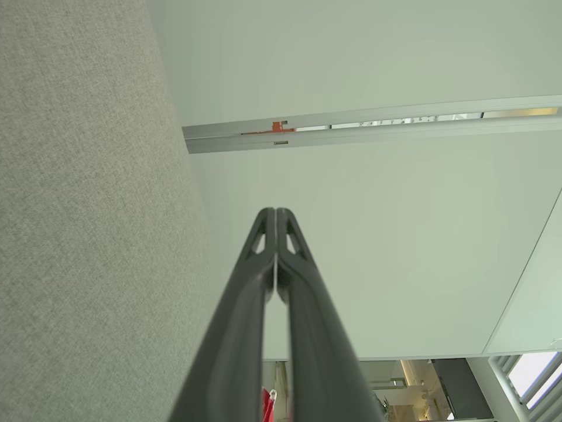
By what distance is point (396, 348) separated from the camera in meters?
1.119

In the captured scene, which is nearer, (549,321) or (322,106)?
(322,106)

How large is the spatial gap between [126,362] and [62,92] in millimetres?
208

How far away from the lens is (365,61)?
0.597 m

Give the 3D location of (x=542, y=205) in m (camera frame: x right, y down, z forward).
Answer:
(0.687, -0.015, 0.759)

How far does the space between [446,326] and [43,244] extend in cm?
120.6

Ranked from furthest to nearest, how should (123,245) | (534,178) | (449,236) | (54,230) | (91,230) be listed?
(449,236) → (534,178) → (123,245) → (91,230) → (54,230)

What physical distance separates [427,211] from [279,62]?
547mm

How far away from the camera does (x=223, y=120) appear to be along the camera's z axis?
0.670 metres

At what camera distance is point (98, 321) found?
197 mm

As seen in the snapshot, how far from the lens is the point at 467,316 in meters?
1.009

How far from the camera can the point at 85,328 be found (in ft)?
0.610

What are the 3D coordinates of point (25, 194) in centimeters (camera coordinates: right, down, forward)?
(-14.0, -0.9, 14.6)

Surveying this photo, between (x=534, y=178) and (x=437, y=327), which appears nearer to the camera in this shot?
(x=534, y=178)

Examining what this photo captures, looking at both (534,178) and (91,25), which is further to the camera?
(534,178)

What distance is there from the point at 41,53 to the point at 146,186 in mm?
132

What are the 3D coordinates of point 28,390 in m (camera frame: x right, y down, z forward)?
(-0.137, 0.099, 0.145)

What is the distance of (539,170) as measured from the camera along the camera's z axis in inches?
27.75

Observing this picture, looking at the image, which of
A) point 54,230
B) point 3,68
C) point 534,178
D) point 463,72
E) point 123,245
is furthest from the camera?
point 534,178

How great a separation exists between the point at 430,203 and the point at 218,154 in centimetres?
57.2

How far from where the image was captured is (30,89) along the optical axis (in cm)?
14.9

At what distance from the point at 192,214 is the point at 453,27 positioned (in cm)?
61.1

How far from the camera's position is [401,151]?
70.4cm
